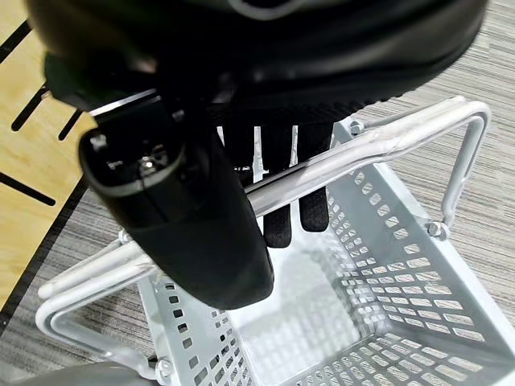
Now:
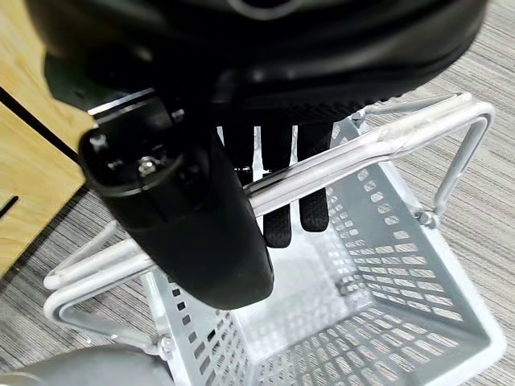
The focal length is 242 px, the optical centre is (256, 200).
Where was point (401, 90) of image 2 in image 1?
on the gripper
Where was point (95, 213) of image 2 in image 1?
[72, 249]
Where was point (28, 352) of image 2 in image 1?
out of view
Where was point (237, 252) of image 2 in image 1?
on the gripper
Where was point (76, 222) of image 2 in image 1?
[54, 262]
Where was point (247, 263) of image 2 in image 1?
on the gripper
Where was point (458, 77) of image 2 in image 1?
hidden
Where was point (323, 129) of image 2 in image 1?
on the gripper
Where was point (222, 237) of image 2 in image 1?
on the gripper
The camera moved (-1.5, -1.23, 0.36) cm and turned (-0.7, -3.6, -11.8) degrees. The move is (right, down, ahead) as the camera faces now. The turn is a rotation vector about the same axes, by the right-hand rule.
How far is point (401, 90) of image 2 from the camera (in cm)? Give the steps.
Same point in image 1: it moves with the camera, so can't triangulate
Estimated depth ≈ 6.3 cm
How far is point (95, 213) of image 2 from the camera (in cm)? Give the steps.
Same point in image 1: (72, 249)
Lens distortion: small
With the camera's turn undone = (72, 249) rotated by (0.7, 3.6, 11.8) degrees = (90, 209)
Parallax in x = 90 - 95 = -5 px, too small to triangulate
Estimated depth ≈ 64.2 cm
